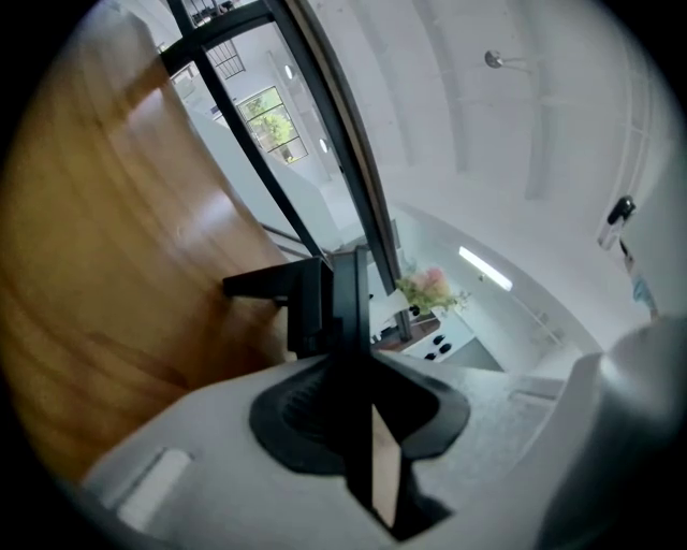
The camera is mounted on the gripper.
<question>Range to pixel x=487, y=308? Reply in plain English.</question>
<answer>Roughly 2.72 m.</answer>
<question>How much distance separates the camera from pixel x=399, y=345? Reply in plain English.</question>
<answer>Roughly 1.20 m from the viewpoint.</answer>
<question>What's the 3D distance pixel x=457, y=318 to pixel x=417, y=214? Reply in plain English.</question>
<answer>roughly 2.28 m</answer>
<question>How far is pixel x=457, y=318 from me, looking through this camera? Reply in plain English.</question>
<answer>Depth: 2.97 m.</answer>
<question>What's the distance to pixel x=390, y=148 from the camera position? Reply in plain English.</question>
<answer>Pixel x=390, y=148 sits about 3.68 m away.</answer>
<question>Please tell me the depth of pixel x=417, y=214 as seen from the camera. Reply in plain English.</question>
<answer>The camera is 2.59 m from pixel x=417, y=214.</answer>
